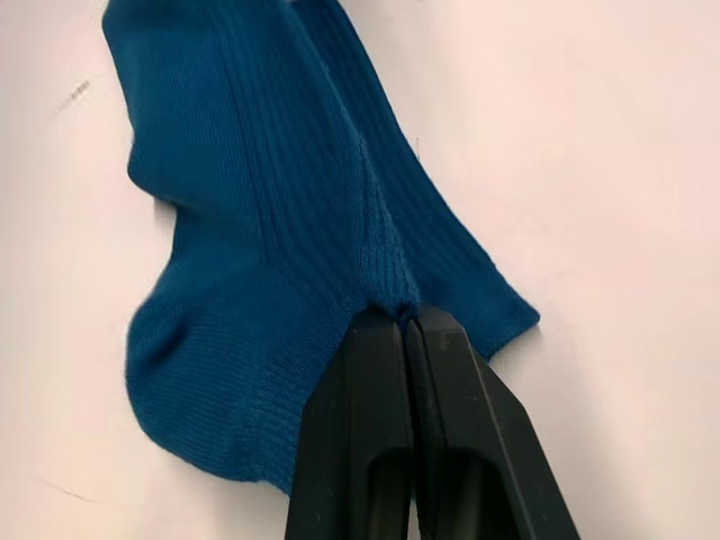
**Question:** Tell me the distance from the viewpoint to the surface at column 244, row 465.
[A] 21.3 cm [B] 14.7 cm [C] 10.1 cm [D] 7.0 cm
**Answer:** C

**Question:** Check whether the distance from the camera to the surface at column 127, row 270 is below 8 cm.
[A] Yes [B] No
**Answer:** B

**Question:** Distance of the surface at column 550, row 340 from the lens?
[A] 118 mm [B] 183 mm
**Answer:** A

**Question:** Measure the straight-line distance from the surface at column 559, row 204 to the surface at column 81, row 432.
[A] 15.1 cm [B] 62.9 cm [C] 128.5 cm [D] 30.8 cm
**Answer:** A

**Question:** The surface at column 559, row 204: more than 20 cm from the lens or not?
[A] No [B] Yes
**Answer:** A

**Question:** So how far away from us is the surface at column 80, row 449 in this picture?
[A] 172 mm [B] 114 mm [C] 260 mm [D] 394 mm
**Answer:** B

